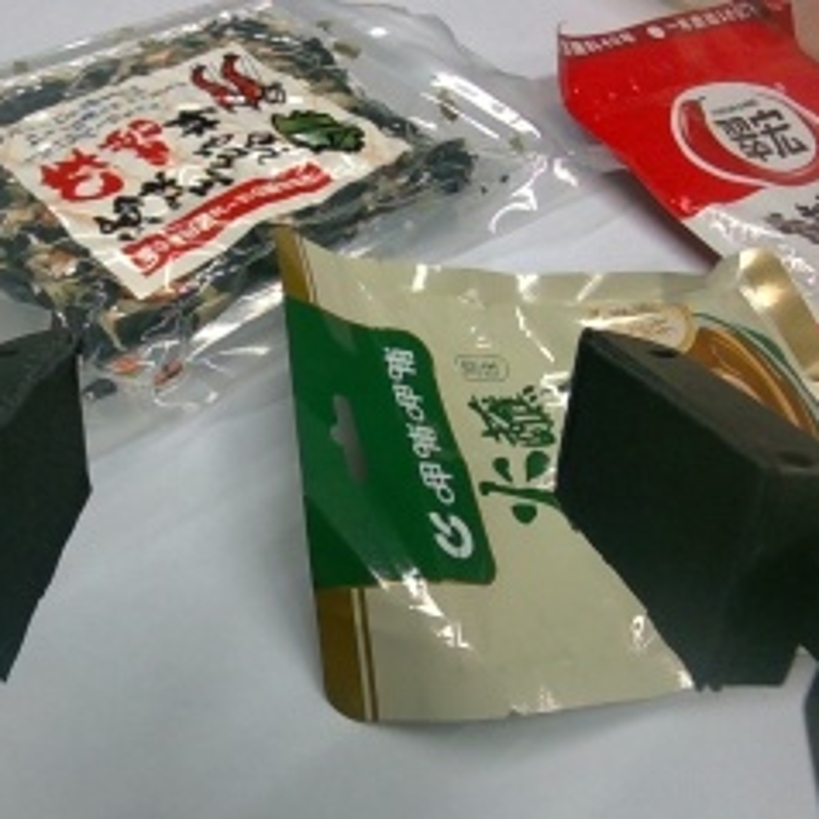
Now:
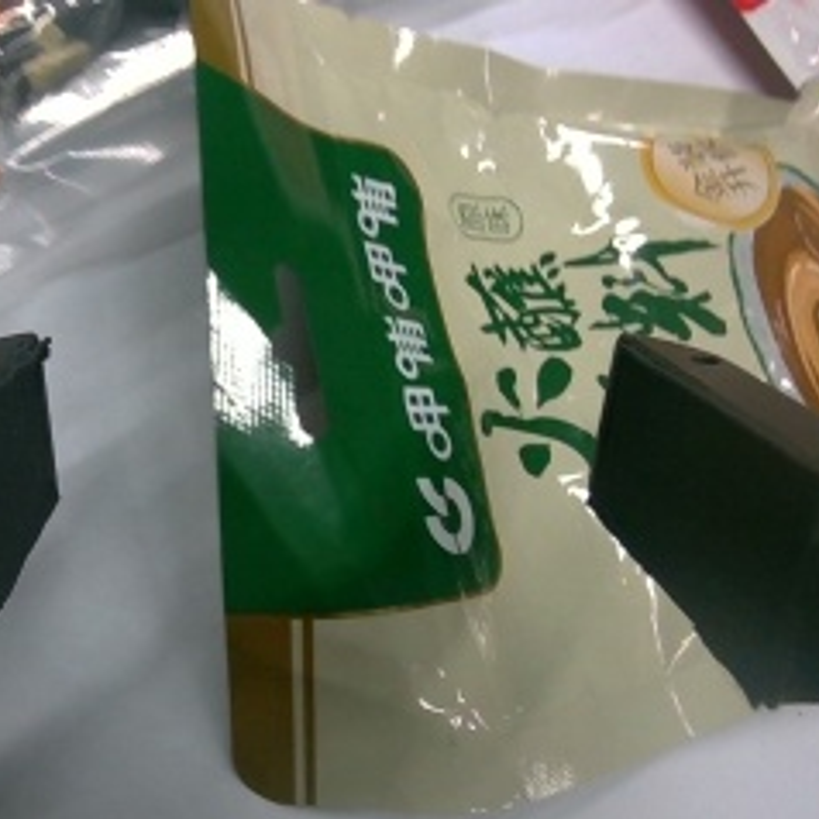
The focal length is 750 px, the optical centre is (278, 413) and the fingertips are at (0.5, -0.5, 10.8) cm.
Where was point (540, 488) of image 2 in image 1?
[528, 531]
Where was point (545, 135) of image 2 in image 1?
[520, 315]
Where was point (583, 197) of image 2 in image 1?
[553, 351]
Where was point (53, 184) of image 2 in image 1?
[212, 370]
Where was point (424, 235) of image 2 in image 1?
[436, 379]
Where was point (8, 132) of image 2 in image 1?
[187, 344]
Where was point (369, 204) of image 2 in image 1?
[396, 363]
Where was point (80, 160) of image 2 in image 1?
[226, 355]
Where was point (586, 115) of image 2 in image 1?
[554, 299]
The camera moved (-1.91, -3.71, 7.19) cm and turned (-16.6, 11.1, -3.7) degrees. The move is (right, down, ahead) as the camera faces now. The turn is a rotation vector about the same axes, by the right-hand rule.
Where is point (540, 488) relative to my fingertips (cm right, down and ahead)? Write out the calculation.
In image 1: (528, 531)
Lens distortion: small
With the camera's turn undone = (528, 531) rotated by (16.6, -11.1, 3.7) degrees = (372, 322)
Parallax in x = 372 - 540 = -168 px
Pixels from centre = 372 - 278 = 94 px
Depth = (focal length · move right - pixels from centre · move ahead) / parallax = (750 · (-1.91) - 94 · 7.19) / (-168) = (-1432.5 - 675.86) / (-168) = -2108.36 / (-168) = 12.5 cm
Right of the camera = (x - centre x) · depth / focal length = (540 - 278) · 12.5 / 750 = 4.4 cm
Down from the camera = (y - centre y) · depth / focal length = (488 - 413) · 12.5 / 750 = 1.2 cm
Offset = (right, down, depth) - fingertips = (4.4, 1.2, 12.5) - (0.5, -0.5, 10.8) = (3.9, 1.7, 1.7) cm
Would the fingertips close on that exact spot? no
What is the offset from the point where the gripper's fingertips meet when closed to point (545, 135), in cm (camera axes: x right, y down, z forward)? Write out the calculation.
In image 1: (520, 315)
Lens distortion: small
With the camera's turn undone = (520, 315) rotated by (16.6, -11.1, 3.7) degrees = (392, 100)
Parallax in x = 392 - 545 = -153 px
Pixels from centre = 392 - 278 = 114 px
Depth = (focal length · move right - pixels from centre · move ahead) / parallax = (750 · (-1.91) - 114 · 7.19) / (-153) = (-1432.5 - 819.66) / (-153) = -2252.16 / (-153) = 14.7 cm
Right of the camera = (x - centre x) · depth / focal length = (545 - 278) · 14.7 / 750 = 5.2 cm
Down from the camera = (y - centre y) · depth / focal length = (135 - 413) · 14.7 / 750 = -5.4 cm
Offset = (right, down, depth) - fingertips = (5.2, -5.4, 14.7) - (0.5, -0.5, 10.8) = (4.7, -4.9, 3.9) cm
Would the fingertips close on that exact spot? no
